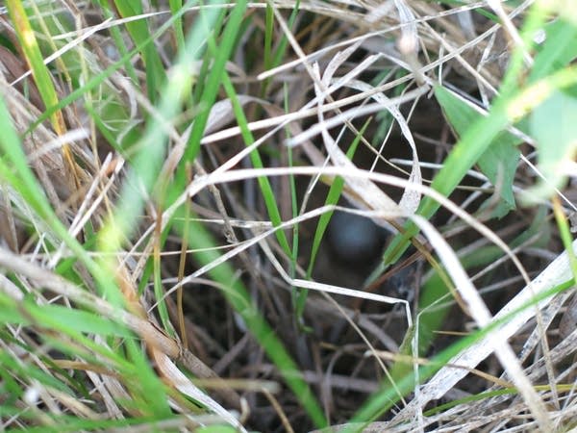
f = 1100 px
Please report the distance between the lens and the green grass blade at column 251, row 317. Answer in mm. Approximately 291 millimeters.
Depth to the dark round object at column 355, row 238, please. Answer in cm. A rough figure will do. Maybe 37 centimeters.
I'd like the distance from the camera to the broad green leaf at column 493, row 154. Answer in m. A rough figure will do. Approximately 0.28 meters.
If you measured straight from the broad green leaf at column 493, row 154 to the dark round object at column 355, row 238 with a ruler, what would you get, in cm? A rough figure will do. It comes to 10 centimeters.
